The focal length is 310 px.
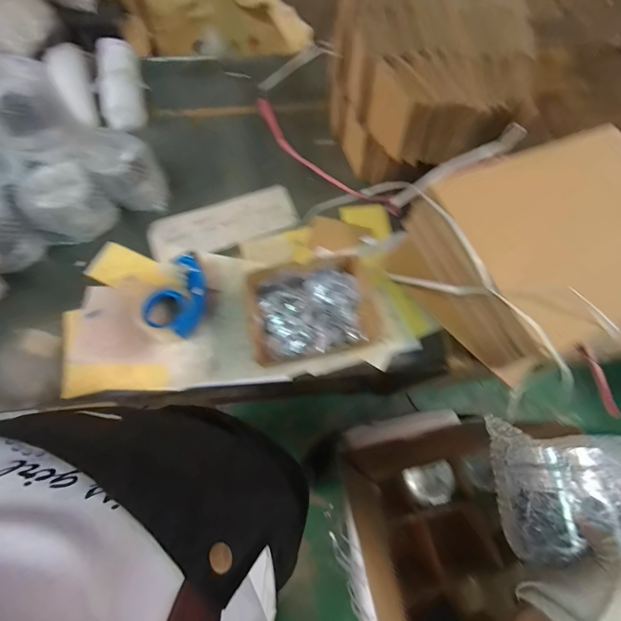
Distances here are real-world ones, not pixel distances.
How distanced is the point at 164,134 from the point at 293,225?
390 mm

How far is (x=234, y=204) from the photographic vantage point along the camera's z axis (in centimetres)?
65.7

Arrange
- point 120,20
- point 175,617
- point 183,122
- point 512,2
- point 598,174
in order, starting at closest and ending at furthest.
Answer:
point 175,617 < point 512,2 < point 598,174 < point 183,122 < point 120,20

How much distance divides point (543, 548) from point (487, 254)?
53.4cm

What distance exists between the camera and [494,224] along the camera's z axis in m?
0.658

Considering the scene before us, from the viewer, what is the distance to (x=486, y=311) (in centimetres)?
52.6

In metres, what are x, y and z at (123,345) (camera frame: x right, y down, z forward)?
(-0.338, 0.062, 0.556)

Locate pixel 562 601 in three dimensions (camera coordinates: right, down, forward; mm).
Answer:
(211, 245, 259)

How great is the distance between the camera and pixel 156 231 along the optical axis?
629 millimetres

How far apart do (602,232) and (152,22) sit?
1434 millimetres

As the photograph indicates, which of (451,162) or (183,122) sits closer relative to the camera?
(451,162)

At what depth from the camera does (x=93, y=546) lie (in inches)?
6.28

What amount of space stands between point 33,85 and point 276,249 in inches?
18.20

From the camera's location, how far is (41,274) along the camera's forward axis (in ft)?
2.291

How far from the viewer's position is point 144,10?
1008 millimetres

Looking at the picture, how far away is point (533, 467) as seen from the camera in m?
0.332

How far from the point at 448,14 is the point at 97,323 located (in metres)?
0.773

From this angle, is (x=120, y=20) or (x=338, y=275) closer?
(x=338, y=275)

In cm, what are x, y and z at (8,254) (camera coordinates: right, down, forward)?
(-53.9, -9.9, 54.9)

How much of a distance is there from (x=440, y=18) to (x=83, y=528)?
72.3 cm

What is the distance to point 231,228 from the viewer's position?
0.638 m

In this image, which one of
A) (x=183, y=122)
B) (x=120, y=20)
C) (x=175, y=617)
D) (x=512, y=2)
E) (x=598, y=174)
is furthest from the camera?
(x=120, y=20)

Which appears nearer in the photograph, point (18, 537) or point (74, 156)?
point (18, 537)
